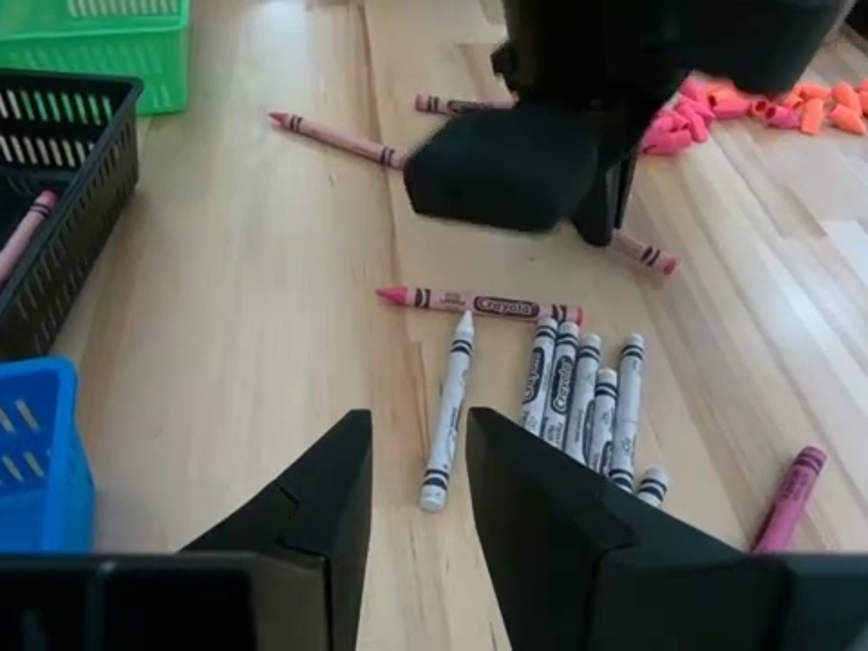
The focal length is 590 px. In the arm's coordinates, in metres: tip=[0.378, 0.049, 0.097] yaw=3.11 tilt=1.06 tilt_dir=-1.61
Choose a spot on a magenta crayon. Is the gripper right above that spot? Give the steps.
Magenta crayon: at (785, 512)
Where the gripper would land: (392, 598)
Gap right in the picture ≈ 0.139 m
Gap up in the picture ≈ 0.029 m
Picture right, in the arm's axes = (cos(yaw), sin(yaw)) = (cos(3.11), sin(3.11)) = (-1.000, 0.032)
Picture up, in the arm's axes = (-sin(yaw), cos(yaw)) = (-0.032, -1.000)
Move = gap right × picture right + gap up × picture up = 0.139 × (-1.000, 0.032) + 0.029 × (-0.032, -1.000) = (-0.140, -0.025) m
Target = tip + move = (0.378, 0.049) + (-0.140, -0.025) = (0.238, 0.024) m
Length of the move = √((-0.140)² + (-0.025)²) = 0.142 m
Lined up (within 0.02 m)? 0.142 ≥ 0.02, so no
